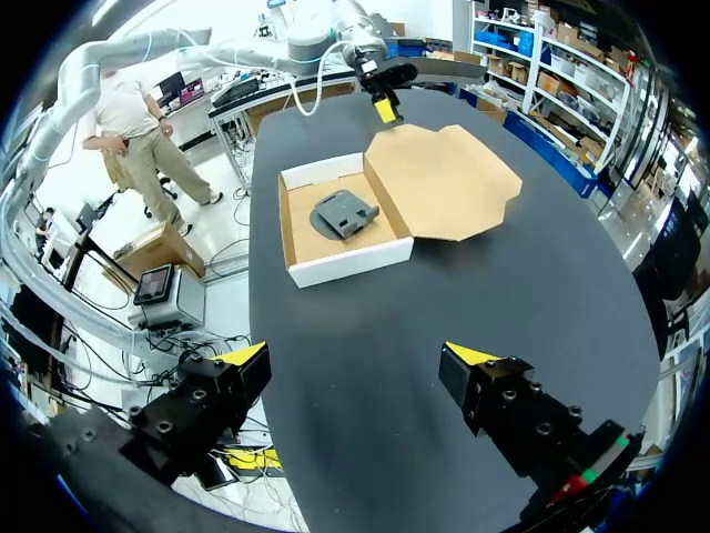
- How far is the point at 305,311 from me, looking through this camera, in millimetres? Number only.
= 254
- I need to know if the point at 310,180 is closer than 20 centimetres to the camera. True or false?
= false
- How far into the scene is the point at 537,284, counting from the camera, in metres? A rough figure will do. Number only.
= 0.25
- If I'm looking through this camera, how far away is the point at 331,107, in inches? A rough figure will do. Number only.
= 24
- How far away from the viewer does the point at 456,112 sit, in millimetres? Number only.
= 553
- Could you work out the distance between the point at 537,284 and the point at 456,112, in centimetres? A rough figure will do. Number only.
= 59
